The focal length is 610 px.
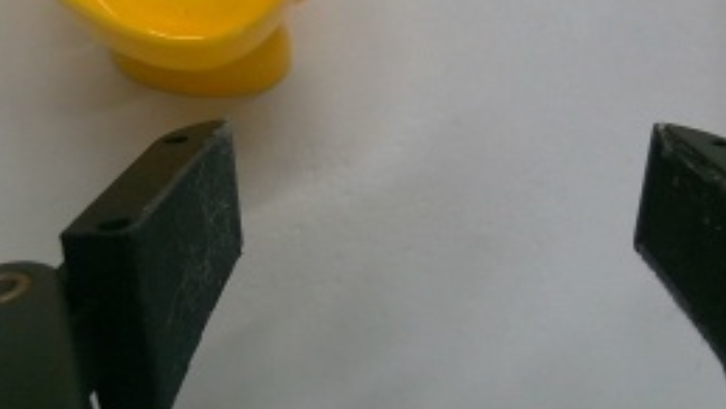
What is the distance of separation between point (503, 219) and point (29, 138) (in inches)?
5.01

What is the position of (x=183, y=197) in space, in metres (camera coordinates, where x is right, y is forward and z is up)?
(-0.025, 0.087, 0.001)

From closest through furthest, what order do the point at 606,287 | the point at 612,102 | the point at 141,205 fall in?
the point at 141,205 → the point at 606,287 → the point at 612,102

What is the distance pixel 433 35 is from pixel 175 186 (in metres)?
0.130

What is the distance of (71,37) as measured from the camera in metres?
0.174

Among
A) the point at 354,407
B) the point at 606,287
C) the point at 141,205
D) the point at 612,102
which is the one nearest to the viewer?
the point at 141,205

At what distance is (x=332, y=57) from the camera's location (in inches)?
7.27

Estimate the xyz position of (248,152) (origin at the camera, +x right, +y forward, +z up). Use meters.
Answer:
(-0.031, 0.167, 0.014)

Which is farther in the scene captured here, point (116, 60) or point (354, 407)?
point (116, 60)

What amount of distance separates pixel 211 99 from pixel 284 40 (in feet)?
0.087

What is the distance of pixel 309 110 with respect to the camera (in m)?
0.176

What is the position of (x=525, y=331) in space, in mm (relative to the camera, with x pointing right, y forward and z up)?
(43, 158, -33)

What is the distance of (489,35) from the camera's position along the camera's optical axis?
0.198m

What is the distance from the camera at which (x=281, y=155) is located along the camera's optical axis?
169 mm

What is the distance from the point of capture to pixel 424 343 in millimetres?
153

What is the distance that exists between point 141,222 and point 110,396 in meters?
0.024

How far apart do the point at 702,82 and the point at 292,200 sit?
149 mm

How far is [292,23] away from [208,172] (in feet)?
0.343

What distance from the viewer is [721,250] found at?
8.3 cm

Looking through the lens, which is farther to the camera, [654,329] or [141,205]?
[654,329]

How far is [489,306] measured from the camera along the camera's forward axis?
0.159 metres

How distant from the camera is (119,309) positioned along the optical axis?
77 mm

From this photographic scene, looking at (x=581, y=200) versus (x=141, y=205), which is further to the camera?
(x=581, y=200)
